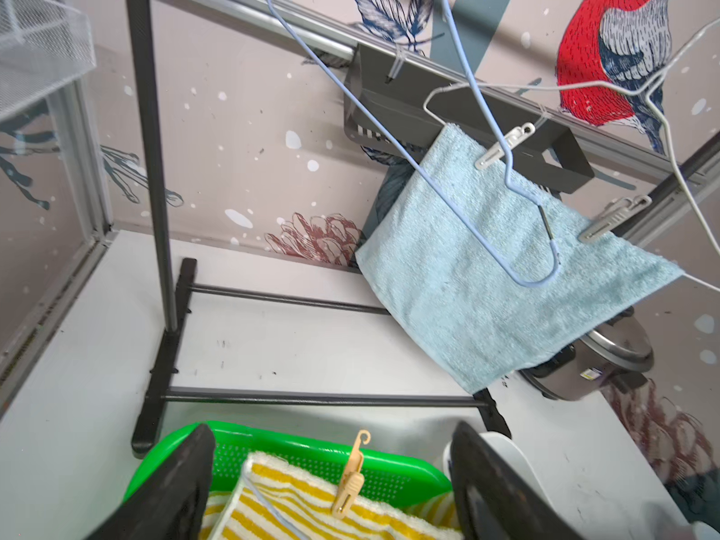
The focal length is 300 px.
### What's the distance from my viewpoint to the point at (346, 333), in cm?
61.2 cm.

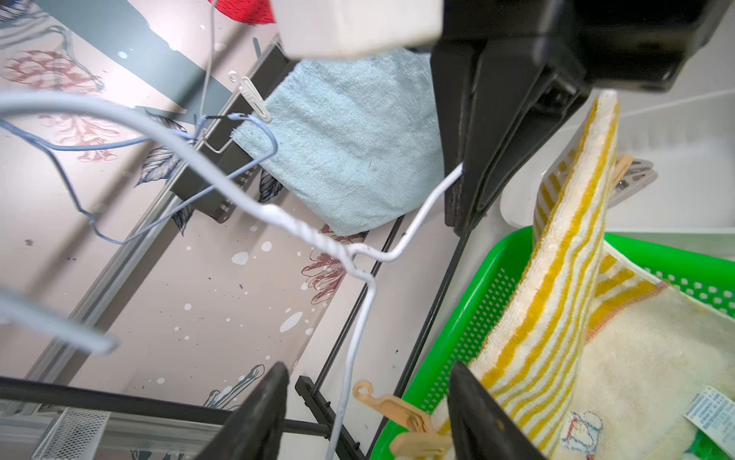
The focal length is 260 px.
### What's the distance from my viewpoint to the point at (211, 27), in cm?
51.6 cm.

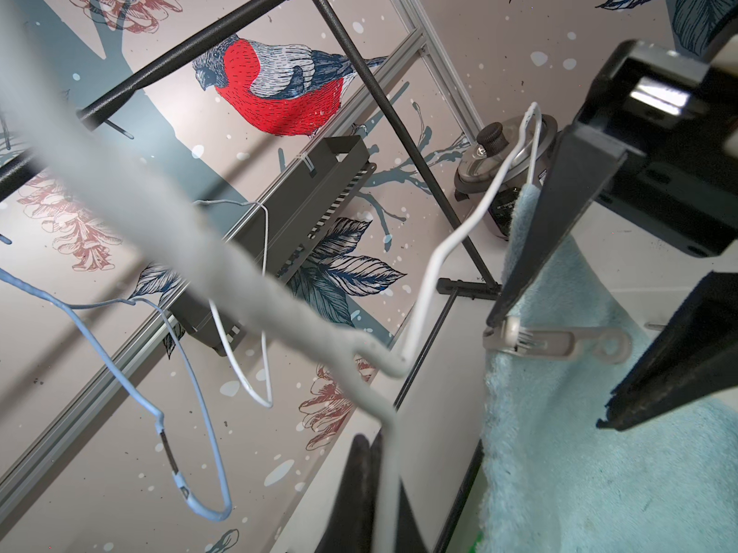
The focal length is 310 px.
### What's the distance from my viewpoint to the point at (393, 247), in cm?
79.2 cm.

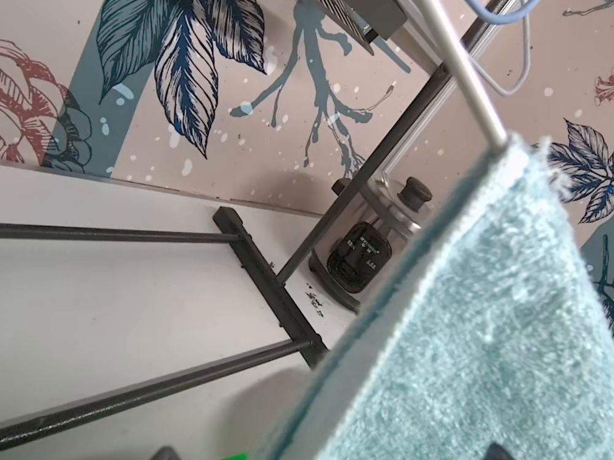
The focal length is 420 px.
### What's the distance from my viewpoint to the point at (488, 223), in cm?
8.4 cm.

